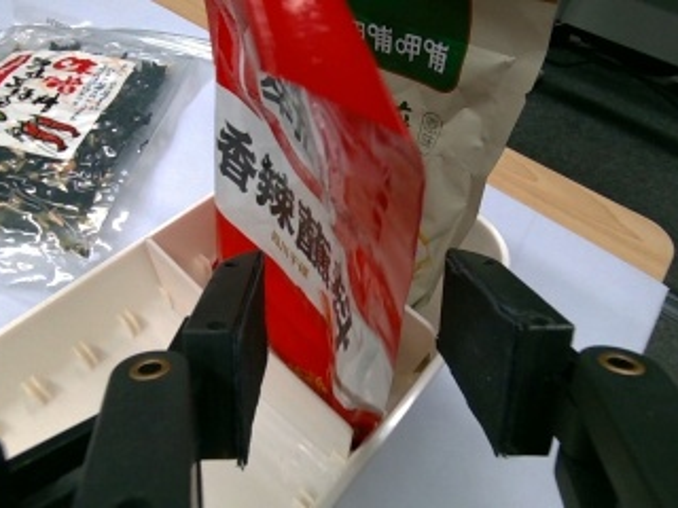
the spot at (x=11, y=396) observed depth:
19.7 centimetres
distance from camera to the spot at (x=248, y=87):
16.3 centimetres
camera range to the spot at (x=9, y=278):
25.0 centimetres
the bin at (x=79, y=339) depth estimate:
21.3 centimetres
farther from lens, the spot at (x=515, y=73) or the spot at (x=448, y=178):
The spot at (x=448, y=178)
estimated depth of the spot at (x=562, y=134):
152.4 centimetres
